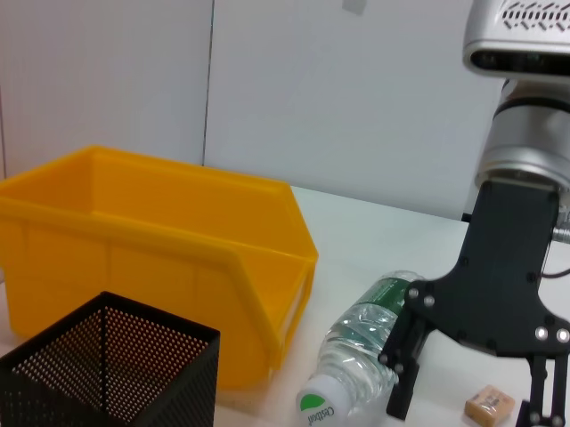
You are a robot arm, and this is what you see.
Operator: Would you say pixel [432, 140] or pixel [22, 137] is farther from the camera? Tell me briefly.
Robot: Pixel [432, 140] sits farther back.
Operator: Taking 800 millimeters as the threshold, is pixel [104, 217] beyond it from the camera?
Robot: no
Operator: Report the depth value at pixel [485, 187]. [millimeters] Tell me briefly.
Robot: Around 306 millimeters.
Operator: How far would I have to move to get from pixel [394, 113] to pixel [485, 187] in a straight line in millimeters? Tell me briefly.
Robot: Approximately 463 millimeters.
